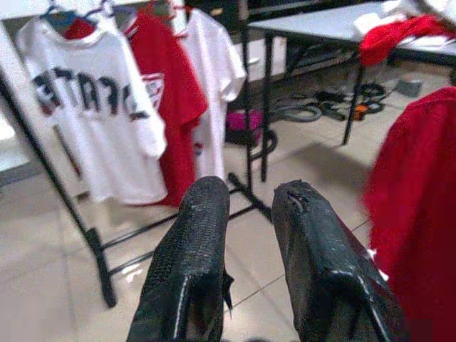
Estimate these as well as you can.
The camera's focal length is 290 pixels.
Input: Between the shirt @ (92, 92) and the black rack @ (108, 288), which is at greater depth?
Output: The black rack.
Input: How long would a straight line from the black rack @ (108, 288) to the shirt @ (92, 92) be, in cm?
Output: About 62.1 cm.
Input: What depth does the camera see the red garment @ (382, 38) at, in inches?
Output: About 24.9 in.
